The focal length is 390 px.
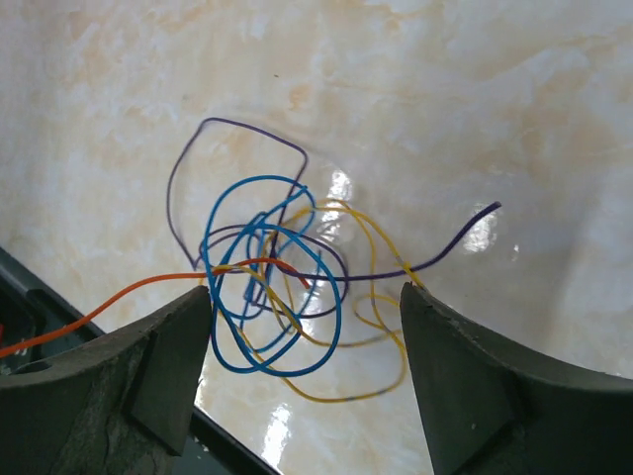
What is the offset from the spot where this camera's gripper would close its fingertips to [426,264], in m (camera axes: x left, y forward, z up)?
(-0.054, 0.027, 0.009)

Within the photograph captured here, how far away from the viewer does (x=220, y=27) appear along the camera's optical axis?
24.5cm

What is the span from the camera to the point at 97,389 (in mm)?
70

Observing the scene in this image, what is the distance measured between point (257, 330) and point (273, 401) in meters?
0.042

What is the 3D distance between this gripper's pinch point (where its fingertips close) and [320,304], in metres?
0.059

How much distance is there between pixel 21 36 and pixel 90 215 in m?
0.232

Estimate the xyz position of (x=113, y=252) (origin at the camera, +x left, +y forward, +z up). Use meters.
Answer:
(0.164, 0.311, -0.010)

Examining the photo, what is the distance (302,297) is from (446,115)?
11.6 cm

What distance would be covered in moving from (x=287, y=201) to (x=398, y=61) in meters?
0.090

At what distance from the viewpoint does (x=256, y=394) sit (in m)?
0.231

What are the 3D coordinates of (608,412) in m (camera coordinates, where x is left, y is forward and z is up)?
(-0.037, 0.048, -0.021)

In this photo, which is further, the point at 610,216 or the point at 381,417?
the point at 381,417

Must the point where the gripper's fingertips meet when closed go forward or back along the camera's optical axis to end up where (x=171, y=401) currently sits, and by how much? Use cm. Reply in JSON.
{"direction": "back", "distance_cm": 4.1}

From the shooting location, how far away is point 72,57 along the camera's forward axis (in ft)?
1.128

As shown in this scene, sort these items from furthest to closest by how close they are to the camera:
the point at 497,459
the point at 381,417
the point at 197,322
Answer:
the point at 381,417 → the point at 197,322 → the point at 497,459

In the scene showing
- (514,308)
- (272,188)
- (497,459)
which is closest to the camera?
(497,459)

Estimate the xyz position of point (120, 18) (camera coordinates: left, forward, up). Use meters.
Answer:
(0.156, 0.304, 0.177)

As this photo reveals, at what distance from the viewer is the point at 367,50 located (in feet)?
0.626

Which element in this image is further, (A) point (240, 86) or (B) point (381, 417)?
(A) point (240, 86)

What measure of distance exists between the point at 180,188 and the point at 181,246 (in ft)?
0.132

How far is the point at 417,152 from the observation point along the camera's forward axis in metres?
0.178

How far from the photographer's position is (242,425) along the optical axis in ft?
0.778

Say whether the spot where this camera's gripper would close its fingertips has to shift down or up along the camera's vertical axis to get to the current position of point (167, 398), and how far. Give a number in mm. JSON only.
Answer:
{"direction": "down", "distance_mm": 22}

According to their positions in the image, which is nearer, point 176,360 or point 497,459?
point 497,459

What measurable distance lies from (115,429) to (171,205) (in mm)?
213

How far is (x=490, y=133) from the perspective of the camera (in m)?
0.161

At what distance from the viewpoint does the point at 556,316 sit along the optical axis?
0.149 meters
